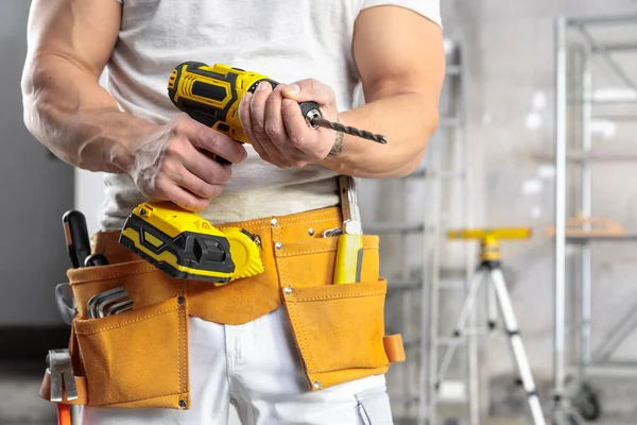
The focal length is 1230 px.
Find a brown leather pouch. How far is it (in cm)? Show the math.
Pixel: (336, 312)
Edge pixels: (307, 241), (361, 377)
Apparent size = √((361 - 307)² + (377 - 241)²) = 146 px
Physical size ≈ 18.5 cm
Distance = focal length · physical size / apparent size = 1230 · 18.5 / 146 = 155.9 cm
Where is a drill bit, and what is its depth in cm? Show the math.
Pixel: (348, 130)
Edge pixels: (310, 120), (386, 140)
Apparent size = √((386 - 310)² + (140 - 120)²) = 79 px
Physical size ≈ 8.6 cm
Distance = focal length · physical size / apparent size = 1230 · 8.6 / 79 = 133.9 cm
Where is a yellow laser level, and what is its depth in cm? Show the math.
Pixel: (491, 239)
Edge pixels: (448, 238), (530, 236)
Apparent size = √((530 - 448)² + (238 - 236)²) = 82 px
Physical size ≈ 30.6 cm
Distance = focal length · physical size / apparent size = 1230 · 30.6 / 82 = 459.0 cm
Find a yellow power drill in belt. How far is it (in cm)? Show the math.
Pixel: (186, 227)
Edge pixels: (179, 276), (241, 70)
Apparent size = √((241 - 179)² + (276 - 70)²) = 215 px
Physical size ≈ 25.7 cm
Distance = focal length · physical size / apparent size = 1230 · 25.7 / 215 = 147.0 cm
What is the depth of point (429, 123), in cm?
162.7
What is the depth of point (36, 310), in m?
4.979
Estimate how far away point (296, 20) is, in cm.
161.0
